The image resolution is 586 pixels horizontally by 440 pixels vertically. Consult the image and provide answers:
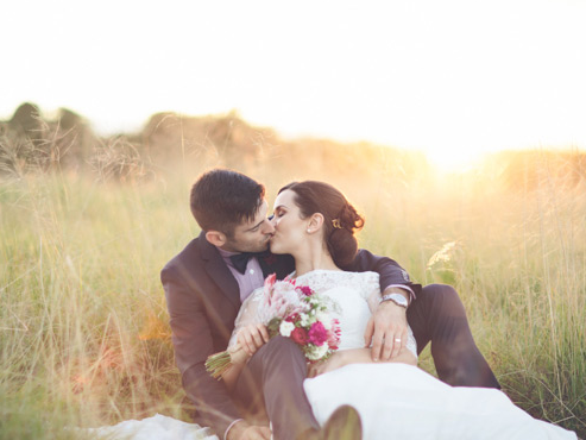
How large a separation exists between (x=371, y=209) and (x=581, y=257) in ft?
8.25

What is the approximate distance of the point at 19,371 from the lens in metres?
3.28

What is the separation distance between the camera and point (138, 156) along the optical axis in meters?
4.56

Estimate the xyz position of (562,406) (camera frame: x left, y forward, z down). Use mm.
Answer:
(-1745, 3401, 1206)

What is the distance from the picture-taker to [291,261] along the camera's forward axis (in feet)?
12.9

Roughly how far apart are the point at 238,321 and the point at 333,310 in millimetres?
685

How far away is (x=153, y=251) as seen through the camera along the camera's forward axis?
4.81 metres

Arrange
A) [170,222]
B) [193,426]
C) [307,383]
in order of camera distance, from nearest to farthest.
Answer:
[307,383] < [193,426] < [170,222]

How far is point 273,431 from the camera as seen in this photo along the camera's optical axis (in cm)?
247

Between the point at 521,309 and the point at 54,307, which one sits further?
the point at 521,309

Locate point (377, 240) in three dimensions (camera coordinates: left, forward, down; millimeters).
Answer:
(-889, 5490, 221)

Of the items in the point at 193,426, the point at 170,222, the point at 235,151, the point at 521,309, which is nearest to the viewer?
the point at 193,426

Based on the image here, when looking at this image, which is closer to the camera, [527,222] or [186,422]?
[186,422]

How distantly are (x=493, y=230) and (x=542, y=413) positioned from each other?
265 centimetres

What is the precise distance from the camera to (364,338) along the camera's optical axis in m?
3.14

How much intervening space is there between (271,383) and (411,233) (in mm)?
3576

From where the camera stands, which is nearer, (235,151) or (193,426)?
(193,426)

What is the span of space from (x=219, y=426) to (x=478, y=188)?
4262 millimetres

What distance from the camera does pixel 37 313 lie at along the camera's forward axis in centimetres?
372

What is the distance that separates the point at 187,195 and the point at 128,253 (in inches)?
40.7

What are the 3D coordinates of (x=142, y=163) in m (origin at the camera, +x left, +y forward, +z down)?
(1.47, 4.96, -0.55)

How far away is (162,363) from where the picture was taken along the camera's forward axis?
401 centimetres

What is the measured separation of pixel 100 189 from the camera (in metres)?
5.83
